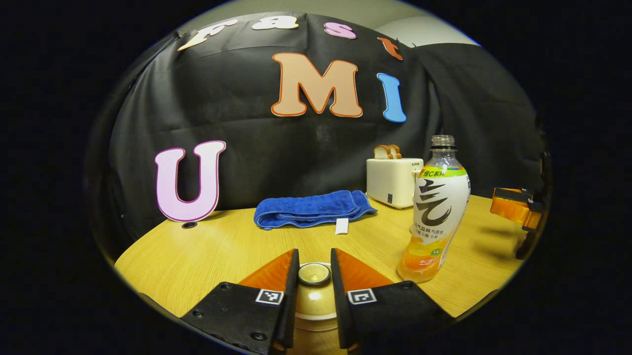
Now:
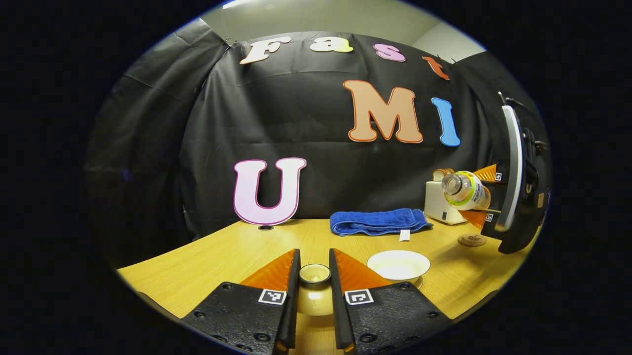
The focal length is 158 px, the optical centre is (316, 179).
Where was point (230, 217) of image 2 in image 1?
[158, 216]
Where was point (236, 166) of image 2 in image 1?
[156, 158]
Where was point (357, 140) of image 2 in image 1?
[282, 115]
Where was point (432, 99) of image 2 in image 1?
[378, 75]
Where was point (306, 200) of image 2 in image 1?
[231, 188]
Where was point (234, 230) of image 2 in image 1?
[163, 230]
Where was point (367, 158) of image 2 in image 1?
[296, 135]
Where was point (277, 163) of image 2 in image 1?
[195, 150]
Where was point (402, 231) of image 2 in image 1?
[338, 221]
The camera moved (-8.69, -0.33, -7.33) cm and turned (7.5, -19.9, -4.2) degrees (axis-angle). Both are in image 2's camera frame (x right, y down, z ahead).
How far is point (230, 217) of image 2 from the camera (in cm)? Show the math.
Same point in image 1: (158, 216)
Lens distortion: too large to triangulate
Estimated depth ≈ 60.8 cm
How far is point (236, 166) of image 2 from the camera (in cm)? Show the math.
Same point in image 1: (156, 158)
Lens distortion: too large to triangulate
Estimated depth ≈ 64.7 cm
